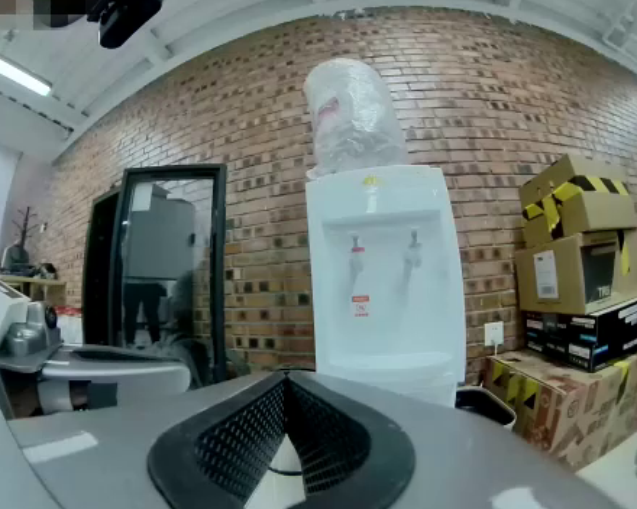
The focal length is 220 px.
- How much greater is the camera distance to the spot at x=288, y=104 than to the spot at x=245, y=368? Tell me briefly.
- Around 23 cm deeper.
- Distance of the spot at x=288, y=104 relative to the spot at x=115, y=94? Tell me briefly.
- Close to 215 cm.
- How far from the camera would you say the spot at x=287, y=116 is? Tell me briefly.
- Maybe 101 cm.
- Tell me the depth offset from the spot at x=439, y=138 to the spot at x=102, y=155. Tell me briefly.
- Around 42 cm deeper.
